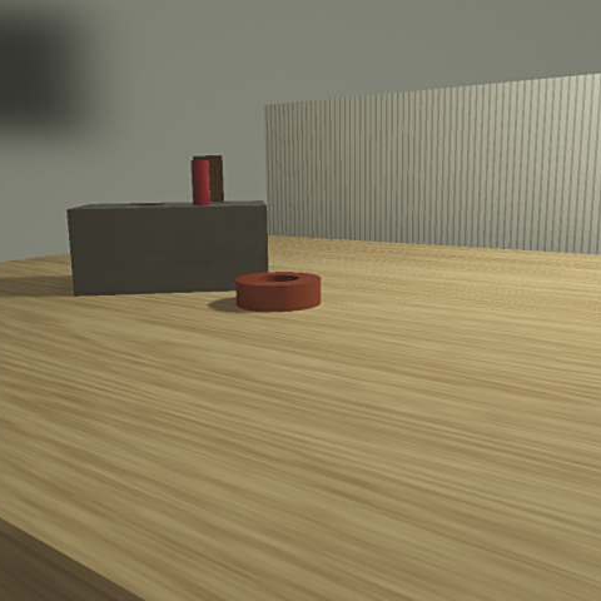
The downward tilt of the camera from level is 11°.
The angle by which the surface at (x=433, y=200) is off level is 90°.
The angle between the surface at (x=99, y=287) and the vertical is 0°.
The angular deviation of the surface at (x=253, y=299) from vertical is 0°.
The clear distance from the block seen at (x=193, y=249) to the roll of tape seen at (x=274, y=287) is 2.5cm.
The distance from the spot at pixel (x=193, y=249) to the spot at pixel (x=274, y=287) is 10.9cm.
